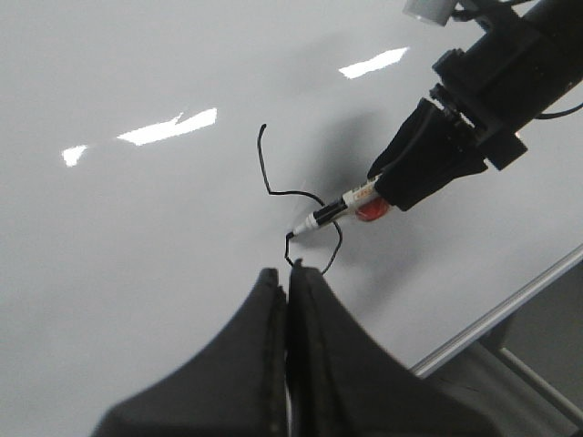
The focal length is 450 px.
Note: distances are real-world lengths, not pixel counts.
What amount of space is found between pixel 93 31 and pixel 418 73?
27.7cm

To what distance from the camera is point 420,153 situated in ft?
1.005

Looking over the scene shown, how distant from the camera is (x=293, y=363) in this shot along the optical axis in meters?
0.102

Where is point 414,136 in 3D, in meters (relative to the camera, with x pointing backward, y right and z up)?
(-0.315, 0.086, 0.044)

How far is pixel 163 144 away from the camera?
31.8 cm

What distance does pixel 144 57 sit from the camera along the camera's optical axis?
312mm

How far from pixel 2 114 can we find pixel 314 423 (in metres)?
0.286

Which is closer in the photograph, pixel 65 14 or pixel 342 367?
pixel 342 367

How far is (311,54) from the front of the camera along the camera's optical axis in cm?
37.1

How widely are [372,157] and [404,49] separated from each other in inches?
4.13

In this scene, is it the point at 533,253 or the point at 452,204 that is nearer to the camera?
the point at 452,204

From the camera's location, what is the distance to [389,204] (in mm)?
336

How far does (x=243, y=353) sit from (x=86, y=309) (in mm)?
255

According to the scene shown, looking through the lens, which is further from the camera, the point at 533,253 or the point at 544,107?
the point at 533,253

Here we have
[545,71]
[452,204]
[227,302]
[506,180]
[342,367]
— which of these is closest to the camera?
[342,367]

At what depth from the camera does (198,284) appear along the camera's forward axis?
330mm

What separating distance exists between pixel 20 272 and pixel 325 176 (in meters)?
0.229

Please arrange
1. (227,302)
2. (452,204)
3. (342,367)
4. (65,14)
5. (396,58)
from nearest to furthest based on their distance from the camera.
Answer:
(342,367)
(65,14)
(227,302)
(396,58)
(452,204)

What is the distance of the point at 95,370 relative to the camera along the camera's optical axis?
29.9 cm

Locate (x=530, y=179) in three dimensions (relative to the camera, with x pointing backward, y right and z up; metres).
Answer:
(-0.489, 0.259, 0.020)

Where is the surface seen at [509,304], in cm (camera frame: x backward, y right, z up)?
(-47.7, 23.0, -11.3)

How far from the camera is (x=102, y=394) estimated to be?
302 mm

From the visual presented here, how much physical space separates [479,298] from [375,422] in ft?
1.482
